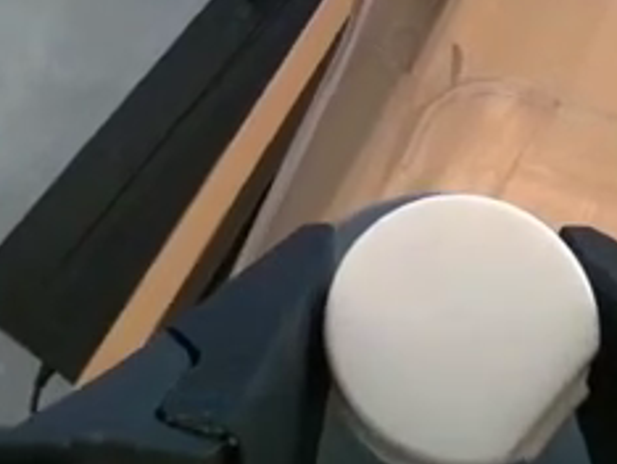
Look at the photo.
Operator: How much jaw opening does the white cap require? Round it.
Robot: Roughly 0.03m.
